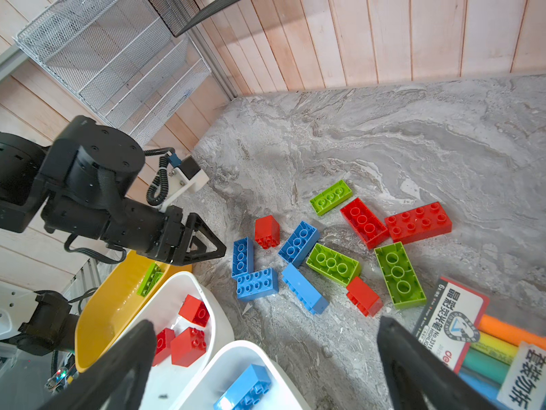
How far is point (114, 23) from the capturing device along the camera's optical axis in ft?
1.88

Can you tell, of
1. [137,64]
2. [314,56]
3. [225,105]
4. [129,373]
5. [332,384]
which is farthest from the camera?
[225,105]

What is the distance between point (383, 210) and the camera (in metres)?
0.34

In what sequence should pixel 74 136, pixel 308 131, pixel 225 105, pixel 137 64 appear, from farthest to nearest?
pixel 225 105
pixel 137 64
pixel 308 131
pixel 74 136

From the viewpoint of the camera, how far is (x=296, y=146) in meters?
0.51

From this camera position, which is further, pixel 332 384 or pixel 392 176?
pixel 392 176

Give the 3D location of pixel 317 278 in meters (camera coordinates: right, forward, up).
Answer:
(0.062, 0.330, -0.098)

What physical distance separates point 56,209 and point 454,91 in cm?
57.4

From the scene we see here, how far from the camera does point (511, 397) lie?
0.19 m

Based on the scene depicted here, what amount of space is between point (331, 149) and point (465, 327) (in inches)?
12.49

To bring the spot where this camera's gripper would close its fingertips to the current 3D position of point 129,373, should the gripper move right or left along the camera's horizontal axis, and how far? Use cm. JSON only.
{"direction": "left", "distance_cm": 4.3}

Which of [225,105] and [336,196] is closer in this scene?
[336,196]

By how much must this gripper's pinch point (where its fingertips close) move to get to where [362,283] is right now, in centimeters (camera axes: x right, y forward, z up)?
(10.7, 17.3, -3.6)

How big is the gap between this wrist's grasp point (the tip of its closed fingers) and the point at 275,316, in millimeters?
257

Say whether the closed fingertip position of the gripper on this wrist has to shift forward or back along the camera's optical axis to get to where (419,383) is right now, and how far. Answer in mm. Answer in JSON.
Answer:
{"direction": "back", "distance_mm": 21}

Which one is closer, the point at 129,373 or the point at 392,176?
the point at 129,373

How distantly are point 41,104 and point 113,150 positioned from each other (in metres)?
0.60

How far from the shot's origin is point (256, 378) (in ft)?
0.87

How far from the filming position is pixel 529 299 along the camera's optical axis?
0.735ft

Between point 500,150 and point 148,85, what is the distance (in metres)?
0.80

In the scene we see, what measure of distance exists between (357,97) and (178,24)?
0.56 meters

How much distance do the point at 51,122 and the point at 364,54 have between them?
801 mm

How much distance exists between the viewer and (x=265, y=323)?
1.091 ft

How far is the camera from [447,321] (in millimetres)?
229

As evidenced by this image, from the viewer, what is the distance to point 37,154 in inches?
9.10

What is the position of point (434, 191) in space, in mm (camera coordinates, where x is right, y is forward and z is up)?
(216, 317, 18)

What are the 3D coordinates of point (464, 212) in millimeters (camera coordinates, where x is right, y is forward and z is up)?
(231, 287, -8)
